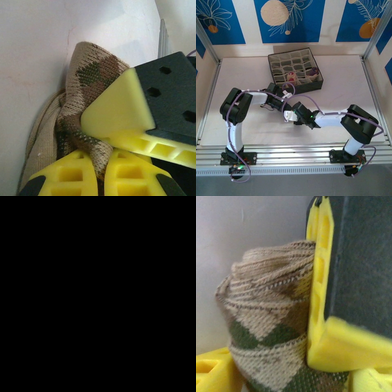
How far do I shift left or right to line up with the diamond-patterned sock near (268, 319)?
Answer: Left: 9 millimeters
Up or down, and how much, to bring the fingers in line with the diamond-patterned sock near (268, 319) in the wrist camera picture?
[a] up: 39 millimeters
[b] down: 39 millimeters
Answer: [a]
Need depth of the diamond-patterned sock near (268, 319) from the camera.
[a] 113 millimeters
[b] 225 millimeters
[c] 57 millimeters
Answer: [c]
